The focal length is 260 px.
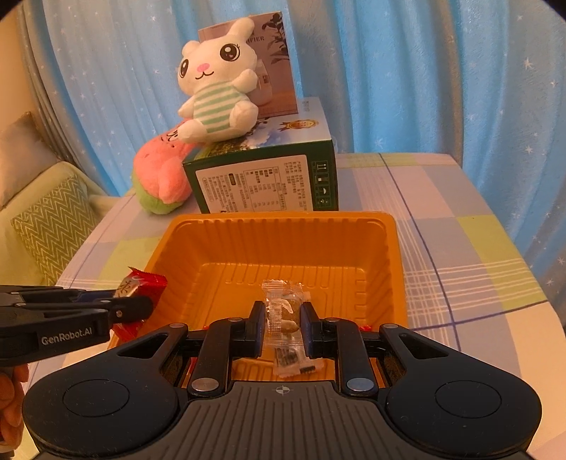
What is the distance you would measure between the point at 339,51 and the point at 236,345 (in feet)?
1.797

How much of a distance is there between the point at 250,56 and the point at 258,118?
12.7cm

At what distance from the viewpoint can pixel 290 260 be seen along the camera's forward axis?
0.323 meters

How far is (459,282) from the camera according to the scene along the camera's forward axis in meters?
0.267

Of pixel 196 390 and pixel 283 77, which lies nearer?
pixel 196 390

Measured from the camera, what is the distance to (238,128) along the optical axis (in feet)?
1.035

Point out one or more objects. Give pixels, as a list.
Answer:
- clear packet (283, 311)

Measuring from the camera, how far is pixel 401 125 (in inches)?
22.05

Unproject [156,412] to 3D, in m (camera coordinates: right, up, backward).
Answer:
(-0.027, -0.036, -0.044)

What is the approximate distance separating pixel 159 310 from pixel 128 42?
0.837 meters

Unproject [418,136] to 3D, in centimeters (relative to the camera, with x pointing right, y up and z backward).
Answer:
(33.0, 26.1, -54.6)

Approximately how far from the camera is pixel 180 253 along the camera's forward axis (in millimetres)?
320

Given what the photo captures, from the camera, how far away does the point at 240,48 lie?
0.278 meters

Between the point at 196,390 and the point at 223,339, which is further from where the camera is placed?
the point at 223,339

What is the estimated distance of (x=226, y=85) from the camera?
29.5 cm

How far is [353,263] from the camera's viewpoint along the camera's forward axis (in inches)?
11.97

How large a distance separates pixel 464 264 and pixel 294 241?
0.223 meters

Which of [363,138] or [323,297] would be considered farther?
[363,138]
